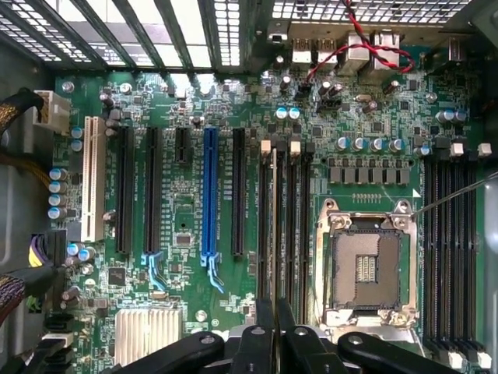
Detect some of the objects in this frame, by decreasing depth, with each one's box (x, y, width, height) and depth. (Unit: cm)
- black memory slot: [423, 157, 15, 189]; 22.6 cm
- black memory slot: [437, 162, 15, 177]; 22.6 cm
- black memory slot: [462, 163, 15, 178]; 22.6 cm
- green computer motherboard: [53, 71, 429, 302]; 22.6 cm
- black memory slot: [450, 162, 15, 179]; 22.6 cm
- black memory slot: [286, 155, 12, 150]; 22.5 cm
- black expansion slot: [272, 140, 15, 158]; 22.4 cm
- black memory slot: [257, 156, 12, 142]; 22.3 cm
- black expansion slot: [232, 128, 14, 129]; 22.0 cm
- black expansion slot: [175, 128, 17, 36]; 21.8 cm
- black memory slot: [115, 127, 20, 128]; 21.7 cm
- black expansion slot: [298, 143, 17, 181]; 21.6 cm
- black memory slot: [143, 128, 20, 126]; 21.5 cm
- silver heatsink: [115, 309, 67, 57]; 21.4 cm
- blue expansion slot: [201, 128, 22, 165]; 21.4 cm
- white expansion slot: [81, 117, 25, 125]; 20.8 cm
- black cable bundle: [0, 265, 61, 61]; 14.8 cm

